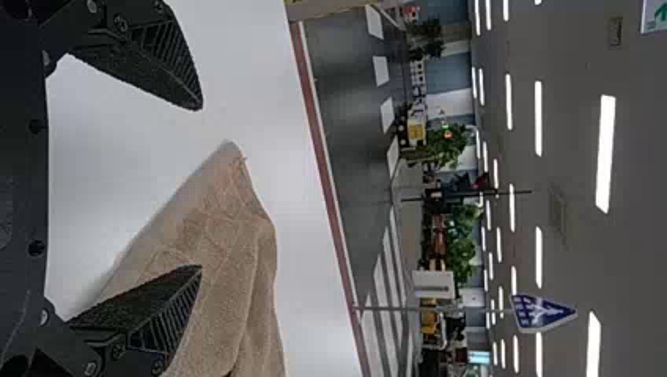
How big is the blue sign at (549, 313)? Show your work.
Real size ≈ 49.2 cm
Edges: (515, 313), (576, 313)
Size in pixels = 576 - 515 = 61 px
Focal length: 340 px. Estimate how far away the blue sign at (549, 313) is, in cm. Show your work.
Depth = focal length * real size / size in pixels = 340 * 49.2 / 61 = 274.2 cm
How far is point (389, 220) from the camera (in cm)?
621.1
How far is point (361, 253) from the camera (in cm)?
405.0
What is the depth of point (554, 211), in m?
5.32
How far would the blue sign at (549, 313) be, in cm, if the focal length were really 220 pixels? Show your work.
Depth = focal length * real size / size in pixels = 220 * 49.2 / 61 = 177.4 cm
